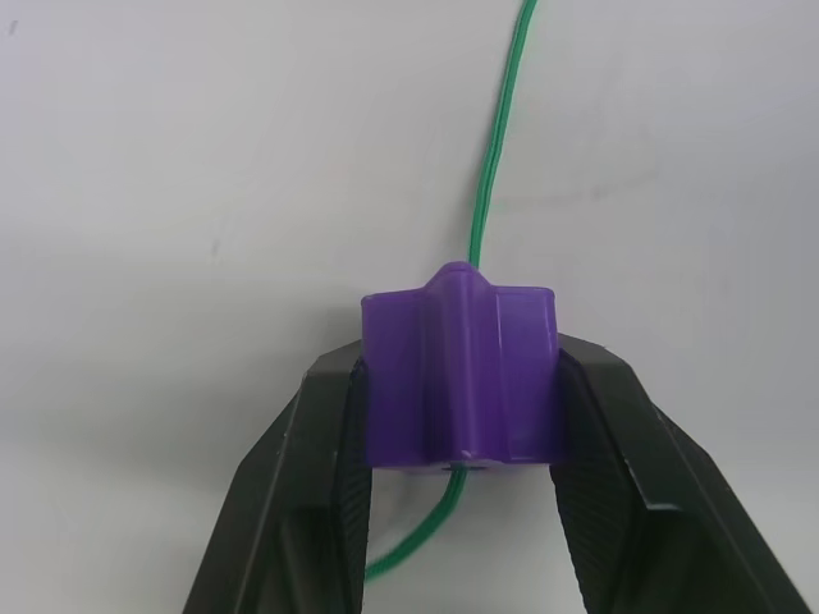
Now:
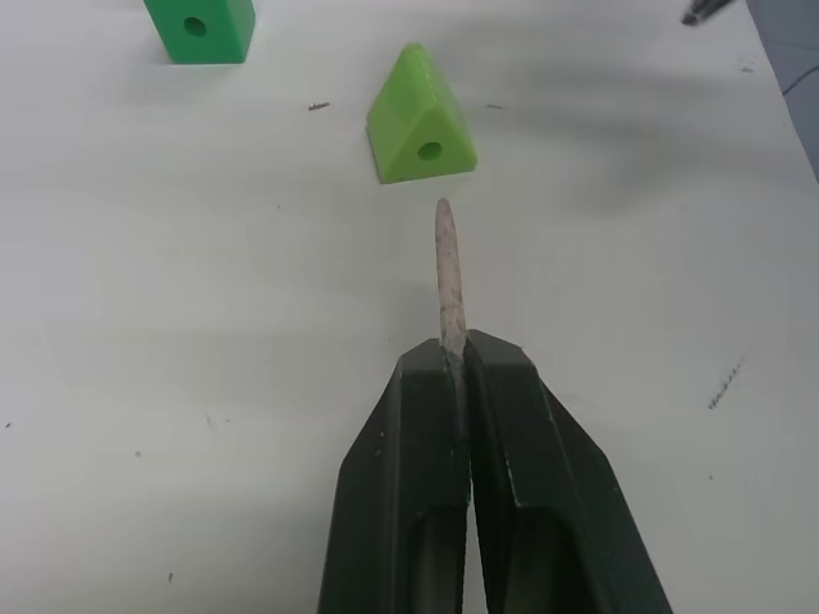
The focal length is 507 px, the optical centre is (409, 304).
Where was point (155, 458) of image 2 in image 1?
out of view
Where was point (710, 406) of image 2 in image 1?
out of view
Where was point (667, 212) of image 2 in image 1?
out of view
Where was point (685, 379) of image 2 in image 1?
out of view
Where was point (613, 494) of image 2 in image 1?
on the gripper
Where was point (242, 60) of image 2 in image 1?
out of view
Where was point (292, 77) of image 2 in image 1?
out of view
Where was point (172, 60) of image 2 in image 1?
out of view
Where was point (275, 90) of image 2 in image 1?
out of view
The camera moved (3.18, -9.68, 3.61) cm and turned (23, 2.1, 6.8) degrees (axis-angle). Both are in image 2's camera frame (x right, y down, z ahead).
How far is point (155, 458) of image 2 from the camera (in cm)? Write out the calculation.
Match in image 1: out of view, so can't triangulate
Estimated depth ≈ 11.8 cm
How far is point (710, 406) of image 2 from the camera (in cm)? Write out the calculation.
Match in image 1: out of view, so can't triangulate
Estimated depth ≈ 12.3 cm
